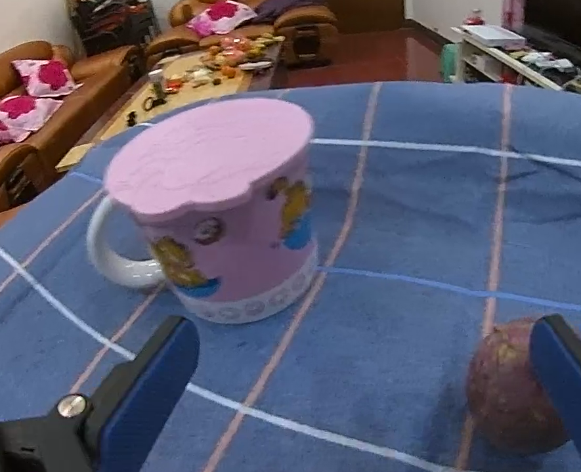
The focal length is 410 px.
<question>Guess how far the spot at (431,291) is from the lens.</question>
<answer>7.5 inches</answer>
<question>Tell me the distance between the camera and the spot at (231,0).</question>
<answer>122.5 inches</answer>
<question>is the spot at (425,6) nearer to camera compared to the spot at (109,359)
Return a boolean.</question>
<answer>false</answer>
<question>What's the depth to the spot at (424,174)?</question>
<answer>9.1 inches</answer>
<question>Is the camera more than 4 inches away from the spot at (448,174)? Return a boolean.</question>
<answer>true</answer>
